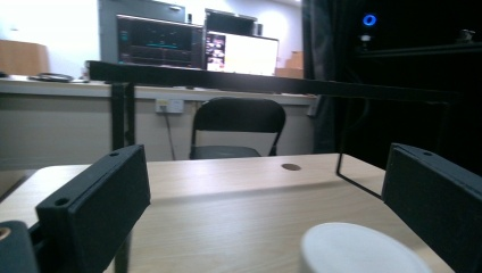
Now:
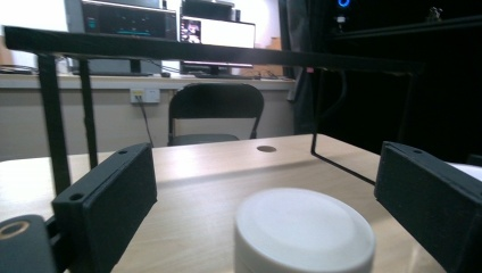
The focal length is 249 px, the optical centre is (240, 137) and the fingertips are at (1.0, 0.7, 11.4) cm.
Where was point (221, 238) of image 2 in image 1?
[239, 258]
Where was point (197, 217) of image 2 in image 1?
[215, 236]
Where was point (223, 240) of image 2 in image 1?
[242, 261]
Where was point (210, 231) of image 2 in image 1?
[227, 251]
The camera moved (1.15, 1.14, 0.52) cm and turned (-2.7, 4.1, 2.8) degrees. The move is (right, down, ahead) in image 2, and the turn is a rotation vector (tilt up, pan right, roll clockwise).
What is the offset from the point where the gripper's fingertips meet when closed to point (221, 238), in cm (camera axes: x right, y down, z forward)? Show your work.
In image 1: (239, 258)
Lens distortion: small
Corrected for the turn = (239, 258) rotated by (2.7, -4.1, -2.8) degrees = (227, 244)
Parallax in x = 227 - 221 = 6 px, too small to triangulate
Depth by eye: about 29.1 cm
Right of the camera = (x - centre x) * depth / focal length = (221 - 240) * 29.1 / 249 = -2.2 cm
Down from the camera = (y - centre y) * depth / focal length = (238 - 137) * 29.1 / 249 = 11.8 cm
From the fingertips = (right, down, depth) - fingertips = (-2.2, 11.8, 29.1) - (1.0, 0.7, 11.4) = (-3.2, 11.1, 17.7) cm
Is that point where the fingertips would close? no
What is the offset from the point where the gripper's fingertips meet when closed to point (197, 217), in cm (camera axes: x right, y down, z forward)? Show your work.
In image 1: (215, 236)
Lens distortion: small
Corrected for the turn = (215, 236) rotated by (2.7, -4.1, -2.8) degrees = (202, 225)
Parallax in y = 225 - 217 = 8 px, too small to triangulate
Depth by eye: about 32.7 cm
Right of the camera: about -5.8 cm
Down from the camera: about 10.7 cm
From the fingertips = (right, down, depth) - fingertips = (-5.8, 10.7, 32.7) - (1.0, 0.7, 11.4) = (-6.8, 10.0, 21.3) cm
Is that point where the fingertips would close? no
